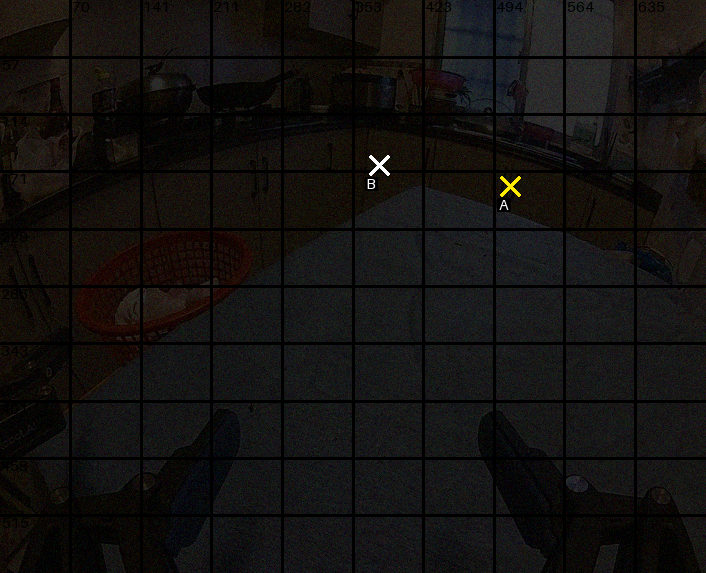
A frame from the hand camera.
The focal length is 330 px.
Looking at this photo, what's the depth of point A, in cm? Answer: 132.7 centimetres
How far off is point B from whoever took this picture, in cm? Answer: 160.8 centimetres
